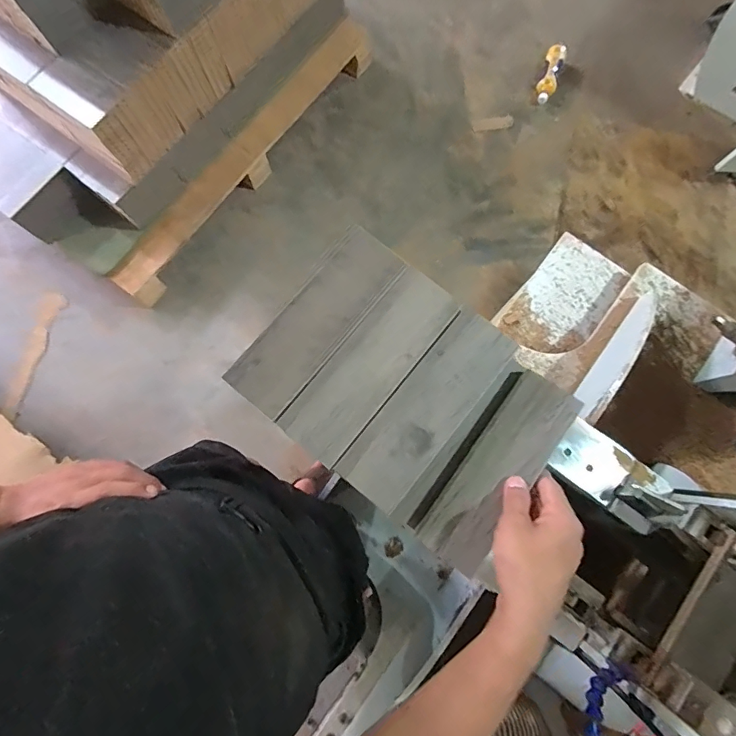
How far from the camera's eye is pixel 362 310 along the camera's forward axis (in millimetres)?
436

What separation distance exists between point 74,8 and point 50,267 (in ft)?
2.492

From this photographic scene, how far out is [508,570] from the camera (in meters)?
0.365

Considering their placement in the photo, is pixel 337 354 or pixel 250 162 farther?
pixel 250 162

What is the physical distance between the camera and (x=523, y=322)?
874 millimetres

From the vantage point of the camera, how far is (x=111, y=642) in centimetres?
22.7

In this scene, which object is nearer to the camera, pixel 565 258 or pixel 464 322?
pixel 464 322

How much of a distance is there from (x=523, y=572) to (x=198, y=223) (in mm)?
1384

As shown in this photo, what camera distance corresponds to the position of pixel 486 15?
1469mm

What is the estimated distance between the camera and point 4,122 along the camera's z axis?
1.286 m

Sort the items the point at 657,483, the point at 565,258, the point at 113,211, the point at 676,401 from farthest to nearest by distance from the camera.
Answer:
the point at 113,211, the point at 565,258, the point at 676,401, the point at 657,483

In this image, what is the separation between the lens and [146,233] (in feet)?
4.545

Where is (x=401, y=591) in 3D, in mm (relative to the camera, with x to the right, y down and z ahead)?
(57, 382, 772)

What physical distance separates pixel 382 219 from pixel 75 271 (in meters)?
0.988

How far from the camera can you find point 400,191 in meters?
1.451

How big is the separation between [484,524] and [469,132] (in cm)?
143.1

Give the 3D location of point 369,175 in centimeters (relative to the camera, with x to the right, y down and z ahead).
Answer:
(0.3, -62.0, 145.2)

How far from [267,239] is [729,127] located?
153.5cm

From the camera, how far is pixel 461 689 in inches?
13.26

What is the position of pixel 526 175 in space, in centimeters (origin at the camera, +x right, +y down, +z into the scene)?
(51.9, -63.2, 148.0)

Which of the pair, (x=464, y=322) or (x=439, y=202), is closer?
(x=464, y=322)

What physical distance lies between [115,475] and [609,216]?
61.48 inches

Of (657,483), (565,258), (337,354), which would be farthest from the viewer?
(565,258)
